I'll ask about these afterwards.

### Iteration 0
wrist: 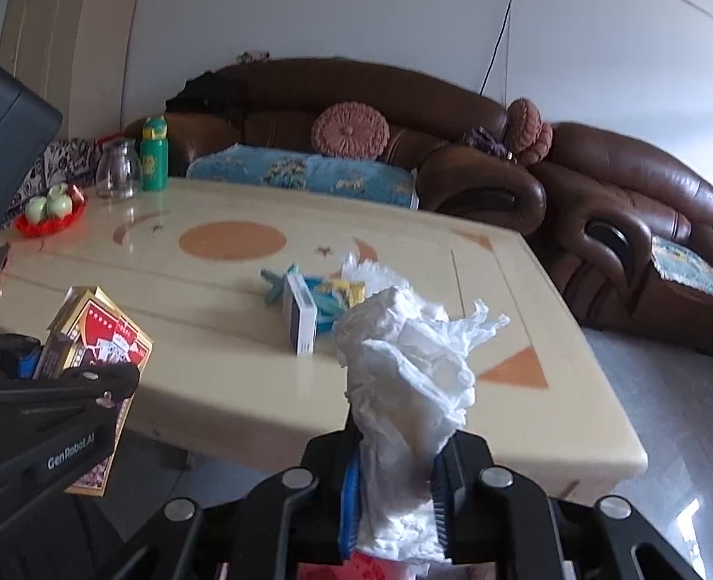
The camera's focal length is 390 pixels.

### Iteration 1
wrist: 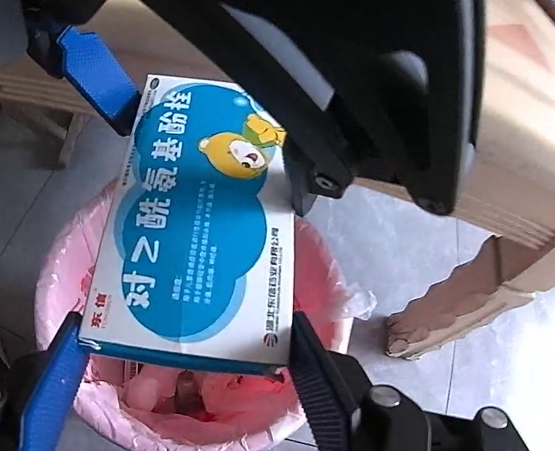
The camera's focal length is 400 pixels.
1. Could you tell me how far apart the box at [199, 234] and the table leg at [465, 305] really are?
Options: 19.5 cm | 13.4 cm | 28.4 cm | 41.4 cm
41.4 cm
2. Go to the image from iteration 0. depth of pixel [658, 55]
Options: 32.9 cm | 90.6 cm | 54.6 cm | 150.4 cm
150.4 cm
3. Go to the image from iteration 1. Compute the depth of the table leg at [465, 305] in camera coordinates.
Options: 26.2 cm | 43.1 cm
43.1 cm
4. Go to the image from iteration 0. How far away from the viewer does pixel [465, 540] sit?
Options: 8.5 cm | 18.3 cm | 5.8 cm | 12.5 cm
5.8 cm
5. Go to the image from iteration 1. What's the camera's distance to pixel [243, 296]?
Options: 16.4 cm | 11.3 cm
11.3 cm
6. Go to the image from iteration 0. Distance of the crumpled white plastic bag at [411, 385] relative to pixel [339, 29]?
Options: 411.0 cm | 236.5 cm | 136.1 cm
236.5 cm
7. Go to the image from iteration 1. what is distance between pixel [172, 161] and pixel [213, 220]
2.6 cm
